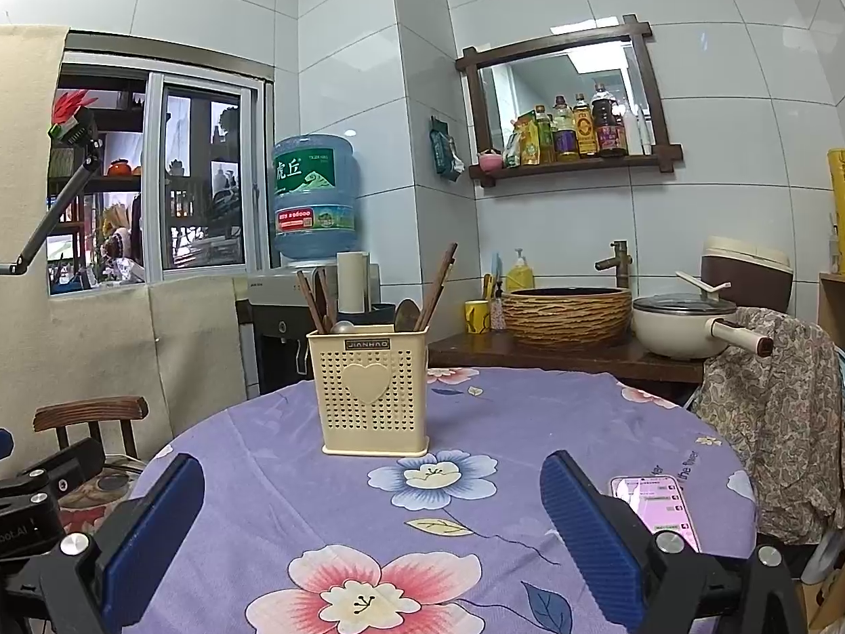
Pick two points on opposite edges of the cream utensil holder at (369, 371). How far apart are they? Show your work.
Actual size: about 13.3 cm
Opposite edges: (316, 391), (425, 390)
Size in the image = sqrt((425 - 316)^2 + (391 - 390)^2) = 109 px
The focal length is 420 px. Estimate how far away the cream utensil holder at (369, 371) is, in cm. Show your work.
Distance = focal length * actual size / size in the image = 420 * 13.3 / 109 = 51.2 cm
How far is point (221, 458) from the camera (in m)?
0.509
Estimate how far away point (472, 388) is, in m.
0.738
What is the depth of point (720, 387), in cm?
66.2
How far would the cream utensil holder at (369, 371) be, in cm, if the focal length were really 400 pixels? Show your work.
Distance = focal length * actual size / size in the image = 400 * 13.3 / 109 = 48.8 cm
